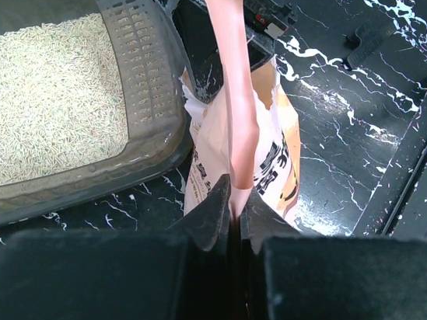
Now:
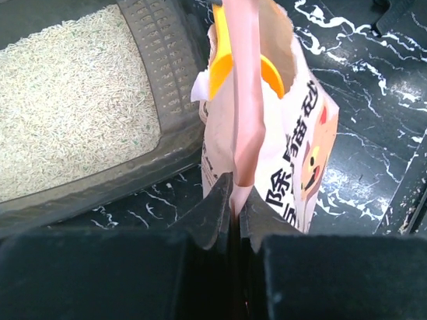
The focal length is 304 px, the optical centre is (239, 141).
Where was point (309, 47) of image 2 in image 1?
[284, 74]
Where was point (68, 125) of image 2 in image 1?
[32, 125]
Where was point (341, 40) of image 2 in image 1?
[314, 69]
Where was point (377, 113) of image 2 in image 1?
[345, 141]
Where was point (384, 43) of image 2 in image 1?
[354, 76]
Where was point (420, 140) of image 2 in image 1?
[384, 170]
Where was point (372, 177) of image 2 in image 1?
[337, 203]
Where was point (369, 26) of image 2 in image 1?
[341, 60]
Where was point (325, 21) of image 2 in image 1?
[300, 51]
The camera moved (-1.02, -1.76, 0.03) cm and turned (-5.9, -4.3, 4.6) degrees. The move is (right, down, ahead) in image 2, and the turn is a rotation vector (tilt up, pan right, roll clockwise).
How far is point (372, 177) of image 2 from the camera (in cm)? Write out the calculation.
Match in image 1: (337, 203)
Lens distortion: small
With the camera's turn undone = (337, 203) rotated by (5.9, 4.3, -4.6) degrees = (365, 163)
Shift in y = 163 − 177 = -14 px
Pixels from centre = 163 − 141 = 22 px
Depth = (focal length × move down − pixels from centre × move ahead) ÷ shift = (304 × (-1.76) − 22 × 0.03) ÷ (-14) = (-535.04 − 0.66) ÷ (-14) = -535.7 ÷ (-14) = 38.3 cm
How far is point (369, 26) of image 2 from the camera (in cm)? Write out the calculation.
Match in image 1: (341, 60)
Lens distortion: small
With the camera's turn undone = (341, 60) rotated by (5.9, 4.3, -4.6) degrees = (363, 13)
Shift in y = 13 − 26 = -13 px
Pixels from centre = 13 − 141 = -128 px
Depth = (focal length × move down − pixels from centre × move ahead) ÷ shift = (304 × (-1.76) − (-128) × 0.03) ÷ (-13) = (-535.04 − (-3.84)) ÷ (-13) = -531.2 ÷ (-13) = 40.9 cm
